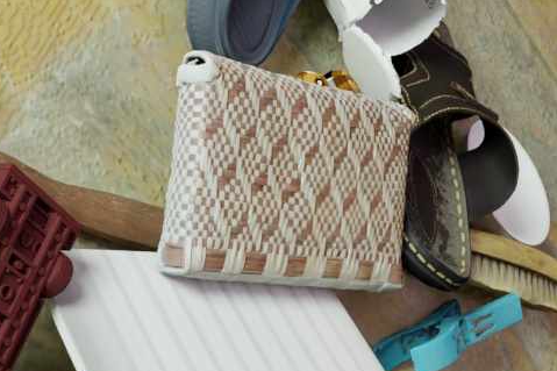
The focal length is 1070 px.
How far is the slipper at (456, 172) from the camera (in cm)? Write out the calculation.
Opposite edges: (442, 24), (456, 290)
True span across the line of sight ≈ 19.5 cm
Span in pixels = √((456 − 442)² + (290 − 24)²) = 266 px
Distance = focal length × true span ÷ span in pixels = 1070 × 19.5 ÷ 266 = 78.4 cm
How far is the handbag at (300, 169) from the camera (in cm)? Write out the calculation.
Opposite edges: (170, 169), (407, 169)
True span across the line of sight ≈ 14.1 cm
Span in pixels = 407 − 170 = 237 px
Distance = focal length × true span ÷ span in pixels = 1070 × 14.1 ÷ 237 = 63.7 cm
